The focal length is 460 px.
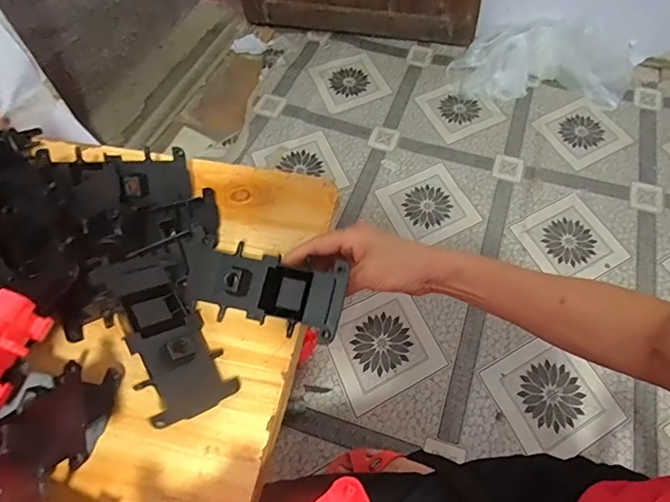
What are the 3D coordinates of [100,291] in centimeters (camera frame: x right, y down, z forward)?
(-20.8, 3.6, 43.2)

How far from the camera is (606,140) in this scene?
123.6 cm

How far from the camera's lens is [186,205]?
0.49m

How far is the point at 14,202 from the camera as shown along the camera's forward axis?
1.464 feet

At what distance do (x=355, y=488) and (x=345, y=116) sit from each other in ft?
4.03

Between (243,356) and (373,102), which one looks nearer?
(243,356)

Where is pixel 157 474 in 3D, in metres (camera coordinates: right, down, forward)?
(-0.140, 0.178, 0.383)

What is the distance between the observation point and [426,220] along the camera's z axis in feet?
3.79

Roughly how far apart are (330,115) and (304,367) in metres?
0.77

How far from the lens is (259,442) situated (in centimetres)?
38.8

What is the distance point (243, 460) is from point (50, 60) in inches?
64.22

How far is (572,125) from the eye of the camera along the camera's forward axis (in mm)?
1270

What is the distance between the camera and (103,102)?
140.6 cm

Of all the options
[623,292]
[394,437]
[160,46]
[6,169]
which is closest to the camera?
[623,292]

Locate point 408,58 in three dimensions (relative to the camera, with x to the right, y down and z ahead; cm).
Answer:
(24.4, -63.9, 150.7)

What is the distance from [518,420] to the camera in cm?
87.5

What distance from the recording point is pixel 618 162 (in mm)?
1194

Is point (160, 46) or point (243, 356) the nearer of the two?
point (243, 356)

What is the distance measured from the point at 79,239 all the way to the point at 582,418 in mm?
902

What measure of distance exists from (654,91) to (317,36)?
107.6cm

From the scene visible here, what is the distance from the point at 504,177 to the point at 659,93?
0.59m

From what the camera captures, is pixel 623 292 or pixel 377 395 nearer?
pixel 623 292

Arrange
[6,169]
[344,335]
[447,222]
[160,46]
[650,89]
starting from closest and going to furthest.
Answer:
[6,169]
[344,335]
[447,222]
[650,89]
[160,46]
